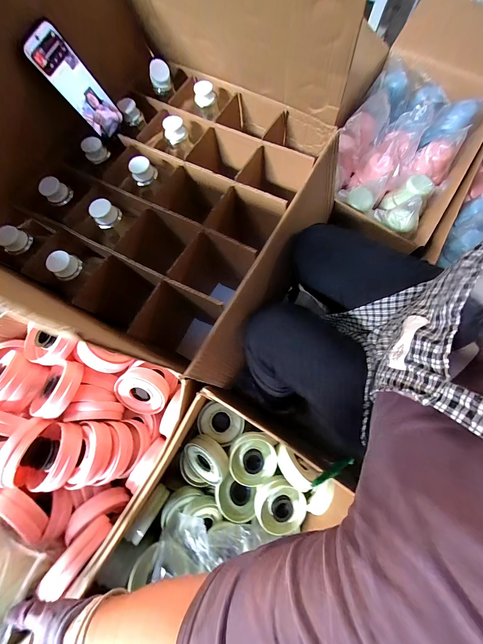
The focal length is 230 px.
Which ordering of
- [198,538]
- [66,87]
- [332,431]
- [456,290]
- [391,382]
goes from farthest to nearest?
[332,431] > [198,538] > [66,87] > [391,382] > [456,290]

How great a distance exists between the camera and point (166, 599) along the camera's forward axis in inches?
10.45

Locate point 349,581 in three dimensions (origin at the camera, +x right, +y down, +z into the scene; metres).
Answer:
(0.070, 0.167, 0.146)

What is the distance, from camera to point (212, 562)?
0.552 meters

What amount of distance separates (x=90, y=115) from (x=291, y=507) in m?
1.013

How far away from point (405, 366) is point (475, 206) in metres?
0.795

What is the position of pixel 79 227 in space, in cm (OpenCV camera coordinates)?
(-32.4, -19.0, 45.3)

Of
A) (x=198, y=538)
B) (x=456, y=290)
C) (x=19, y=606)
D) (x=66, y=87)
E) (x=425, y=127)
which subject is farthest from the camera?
(x=425, y=127)

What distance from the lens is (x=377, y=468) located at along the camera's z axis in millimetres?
184

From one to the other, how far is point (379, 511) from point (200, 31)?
2.703ft

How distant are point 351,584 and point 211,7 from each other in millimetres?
758

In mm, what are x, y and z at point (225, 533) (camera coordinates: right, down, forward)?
(-43, 562, 599)

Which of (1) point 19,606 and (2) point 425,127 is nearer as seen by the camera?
(1) point 19,606

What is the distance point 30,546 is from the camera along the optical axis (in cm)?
44.5

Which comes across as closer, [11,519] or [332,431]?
[11,519]

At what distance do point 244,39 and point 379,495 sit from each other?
72.5 centimetres

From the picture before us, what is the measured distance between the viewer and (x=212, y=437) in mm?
657

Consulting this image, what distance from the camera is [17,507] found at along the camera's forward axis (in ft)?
1.522

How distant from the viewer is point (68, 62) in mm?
398

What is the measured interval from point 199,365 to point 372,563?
28.6cm

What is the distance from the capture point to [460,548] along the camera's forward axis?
11.7 cm

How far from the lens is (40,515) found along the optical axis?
0.476 meters

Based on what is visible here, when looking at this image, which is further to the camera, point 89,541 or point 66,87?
point 89,541
